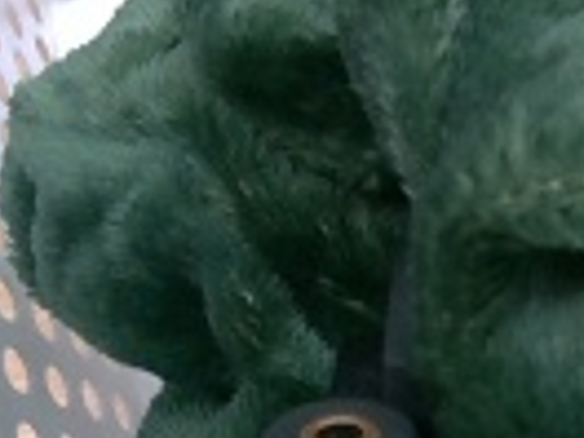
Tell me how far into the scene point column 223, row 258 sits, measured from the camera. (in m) About 0.115 m.
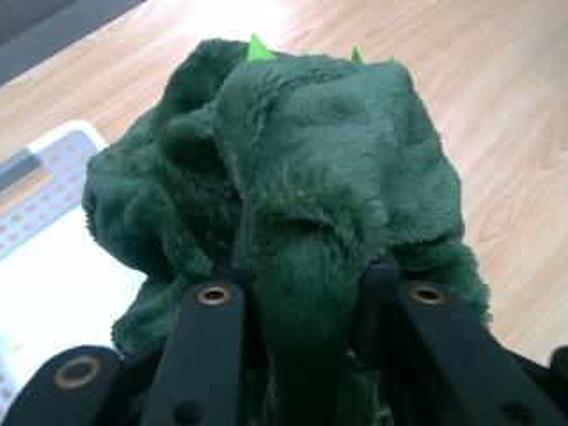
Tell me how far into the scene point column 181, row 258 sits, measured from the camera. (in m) About 0.110 m.
